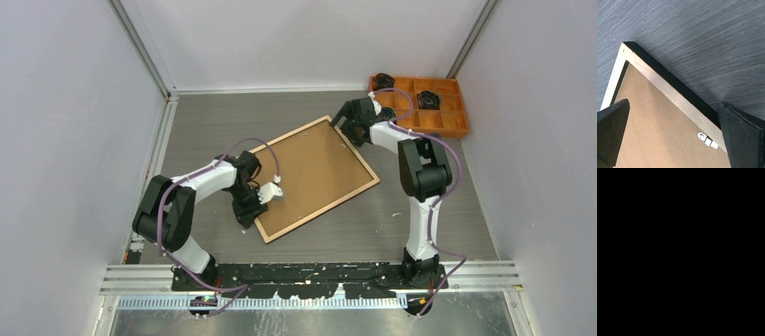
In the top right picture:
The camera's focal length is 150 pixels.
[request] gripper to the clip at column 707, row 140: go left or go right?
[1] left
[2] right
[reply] 2
